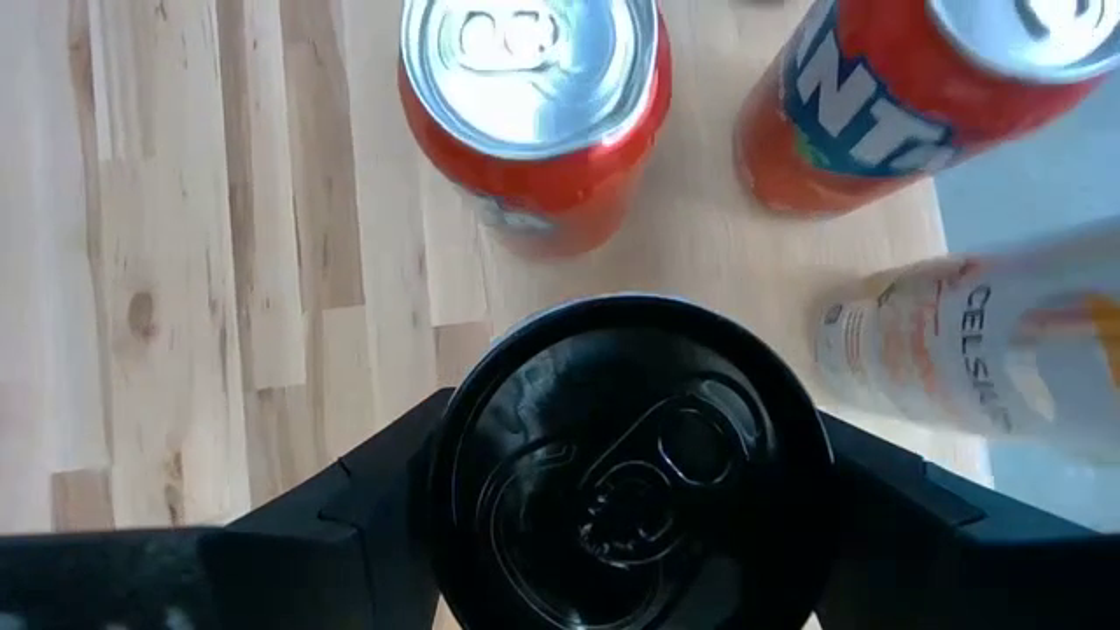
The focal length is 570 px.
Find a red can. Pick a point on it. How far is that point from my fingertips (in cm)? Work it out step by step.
Where the fingertips would meet: at (624, 411), depth ≈ 10.9 cm
Red can: at (534, 81), depth ≈ 11.7 cm
Forward = object depth - fingertip depth = 11.7 - 10.9 = 0.8 cm
Right of the fingertips ≈ -1.8 cm
Down from the fingertips ≈ -6.7 cm
Straight-line distance = √(forward² + right² + down²) = √(0.8² + (-1.8)² + (-6.7)²) = 7.0 cm
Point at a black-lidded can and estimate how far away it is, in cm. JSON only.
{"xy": [632, 496], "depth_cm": 7.7}
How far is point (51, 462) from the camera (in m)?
0.379
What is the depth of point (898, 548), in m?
0.067
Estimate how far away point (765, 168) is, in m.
0.212
